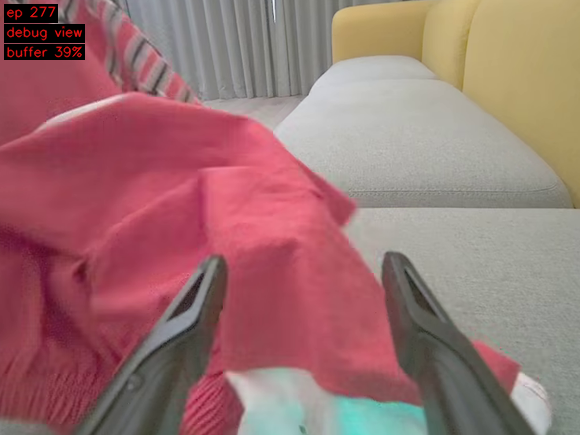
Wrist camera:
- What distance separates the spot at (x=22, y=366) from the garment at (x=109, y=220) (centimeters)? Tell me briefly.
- Approximately 6.7 cm.
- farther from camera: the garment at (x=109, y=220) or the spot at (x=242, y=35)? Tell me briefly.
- Probably the spot at (x=242, y=35).
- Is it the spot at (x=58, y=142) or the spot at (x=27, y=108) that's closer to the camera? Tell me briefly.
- the spot at (x=58, y=142)
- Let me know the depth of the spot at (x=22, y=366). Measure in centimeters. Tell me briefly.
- Close to 15.2 cm.
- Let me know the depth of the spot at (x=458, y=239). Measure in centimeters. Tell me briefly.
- Maybe 35.1 cm.
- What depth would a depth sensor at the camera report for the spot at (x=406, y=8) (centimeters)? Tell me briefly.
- Looks like 247.2 cm.
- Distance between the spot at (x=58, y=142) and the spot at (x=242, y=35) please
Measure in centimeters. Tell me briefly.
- It comes to 373.9 cm.
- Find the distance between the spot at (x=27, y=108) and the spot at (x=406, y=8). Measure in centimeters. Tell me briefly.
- It's about 273.9 cm.
